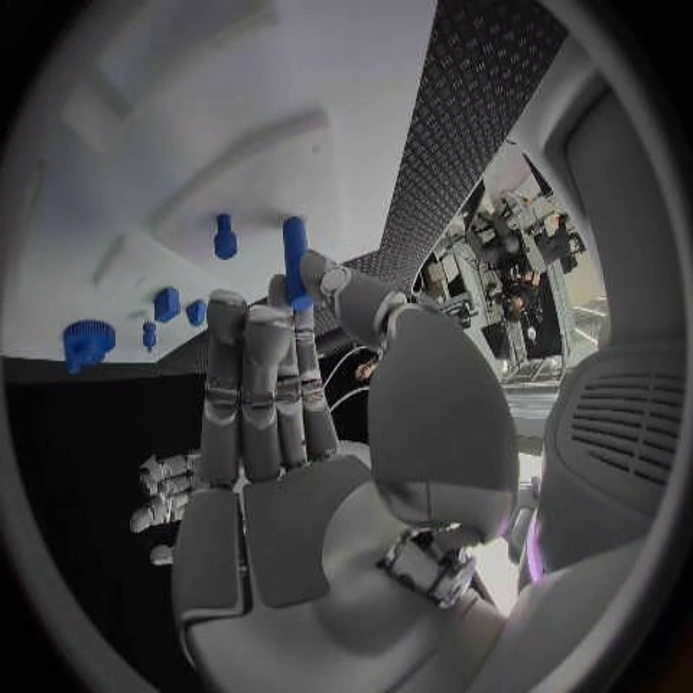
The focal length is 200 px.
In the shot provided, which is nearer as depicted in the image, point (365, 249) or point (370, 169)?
point (370, 169)

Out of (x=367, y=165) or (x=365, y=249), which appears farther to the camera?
(x=365, y=249)

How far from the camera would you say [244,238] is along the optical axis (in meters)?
0.12

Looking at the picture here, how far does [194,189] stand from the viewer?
0.07 meters

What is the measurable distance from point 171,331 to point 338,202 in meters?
0.23

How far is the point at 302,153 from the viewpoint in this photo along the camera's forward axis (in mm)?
81

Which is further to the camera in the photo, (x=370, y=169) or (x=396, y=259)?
(x=396, y=259)

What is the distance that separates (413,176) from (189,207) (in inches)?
6.30

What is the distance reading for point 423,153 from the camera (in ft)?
0.36

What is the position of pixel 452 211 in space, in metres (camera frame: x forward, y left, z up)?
(0.195, -0.138, 0.133)

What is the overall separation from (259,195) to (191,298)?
0.11m

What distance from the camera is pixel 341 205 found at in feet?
0.44

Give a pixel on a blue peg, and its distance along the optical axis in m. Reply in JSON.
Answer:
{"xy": [295, 243], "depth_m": 0.116}

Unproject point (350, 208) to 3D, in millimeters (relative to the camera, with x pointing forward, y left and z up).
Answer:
(141, -7, 88)

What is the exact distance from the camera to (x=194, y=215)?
3.18 inches

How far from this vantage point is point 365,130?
0.08 m

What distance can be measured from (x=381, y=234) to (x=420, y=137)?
4.12 inches

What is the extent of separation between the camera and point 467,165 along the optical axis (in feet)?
0.41

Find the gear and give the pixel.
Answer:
[88, 342]
